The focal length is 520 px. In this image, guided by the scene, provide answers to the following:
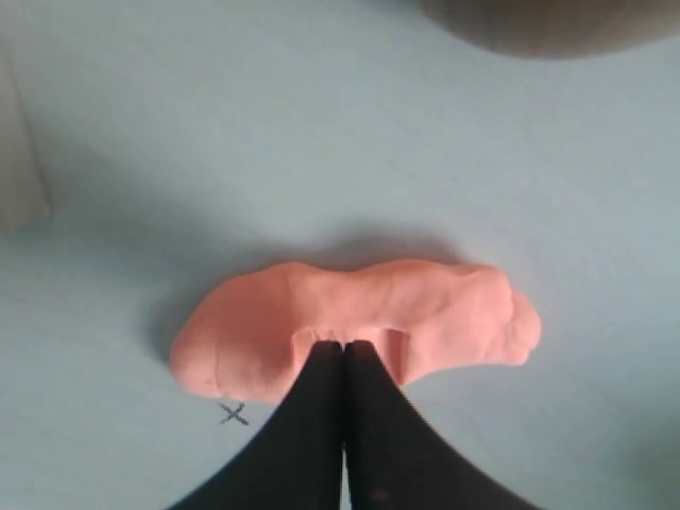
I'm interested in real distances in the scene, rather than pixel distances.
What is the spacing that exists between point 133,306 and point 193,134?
50 millimetres

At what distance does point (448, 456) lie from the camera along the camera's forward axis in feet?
0.240

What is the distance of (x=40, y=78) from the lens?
133 mm

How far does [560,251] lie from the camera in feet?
0.433

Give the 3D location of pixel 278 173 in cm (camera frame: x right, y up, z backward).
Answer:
(-1.5, 1.5, -13.3)

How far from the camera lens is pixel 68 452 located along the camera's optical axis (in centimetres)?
15.5

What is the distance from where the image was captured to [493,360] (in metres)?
0.130

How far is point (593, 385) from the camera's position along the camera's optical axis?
13.9 centimetres

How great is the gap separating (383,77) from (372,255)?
0.146ft

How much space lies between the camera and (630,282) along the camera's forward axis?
0.435ft

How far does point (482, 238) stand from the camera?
0.133m

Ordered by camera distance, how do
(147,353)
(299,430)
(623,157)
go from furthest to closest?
(147,353) → (623,157) → (299,430)

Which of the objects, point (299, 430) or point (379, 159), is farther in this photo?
point (379, 159)

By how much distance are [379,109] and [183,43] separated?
5.1 centimetres

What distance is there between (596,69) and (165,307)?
4.87 inches

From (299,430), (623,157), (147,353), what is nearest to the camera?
(299,430)

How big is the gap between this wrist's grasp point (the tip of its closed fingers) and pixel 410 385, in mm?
30

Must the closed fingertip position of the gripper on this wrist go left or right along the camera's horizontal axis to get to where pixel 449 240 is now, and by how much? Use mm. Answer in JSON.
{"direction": "right", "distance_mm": 27}

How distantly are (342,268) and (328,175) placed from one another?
0.024m

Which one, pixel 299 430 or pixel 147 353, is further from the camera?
pixel 147 353

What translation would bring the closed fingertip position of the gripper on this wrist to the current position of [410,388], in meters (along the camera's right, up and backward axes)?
(0.018, -0.008, -0.023)

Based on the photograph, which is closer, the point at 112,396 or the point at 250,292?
the point at 250,292

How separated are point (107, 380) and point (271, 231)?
2.56 inches

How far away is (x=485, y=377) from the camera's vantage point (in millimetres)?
141

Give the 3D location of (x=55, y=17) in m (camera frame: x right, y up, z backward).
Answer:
(-0.069, 0.053, -0.130)

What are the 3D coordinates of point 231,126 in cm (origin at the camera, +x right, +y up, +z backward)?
(-2.7, 2.7, -13.2)

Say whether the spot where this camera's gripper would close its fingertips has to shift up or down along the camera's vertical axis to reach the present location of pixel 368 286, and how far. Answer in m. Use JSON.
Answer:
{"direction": "up", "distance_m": 0.021}
